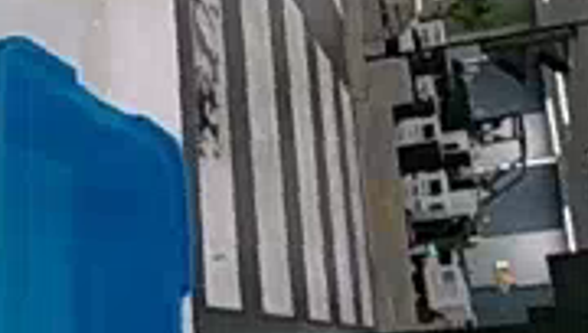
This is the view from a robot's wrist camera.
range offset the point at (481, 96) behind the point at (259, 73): 13.8 feet
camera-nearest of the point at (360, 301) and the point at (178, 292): the point at (178, 292)
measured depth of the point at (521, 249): 29.2 feet
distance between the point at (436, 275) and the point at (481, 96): 8.1 feet
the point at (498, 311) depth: 30.4 feet
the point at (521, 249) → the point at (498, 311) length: 3.0 feet
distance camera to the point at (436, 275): 30.8 feet
